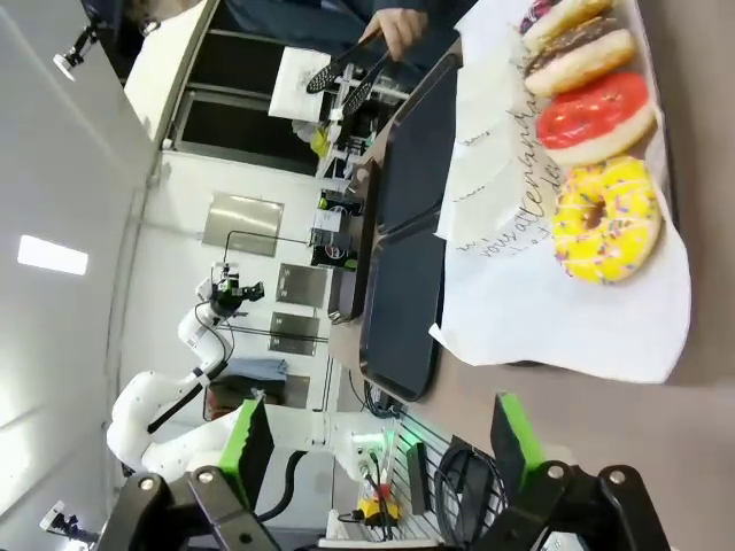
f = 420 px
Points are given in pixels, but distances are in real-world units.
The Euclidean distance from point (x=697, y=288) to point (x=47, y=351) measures 2526 mm.
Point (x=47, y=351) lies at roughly 1814 mm from the camera.
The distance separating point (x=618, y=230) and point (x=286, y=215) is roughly 2595 mm.
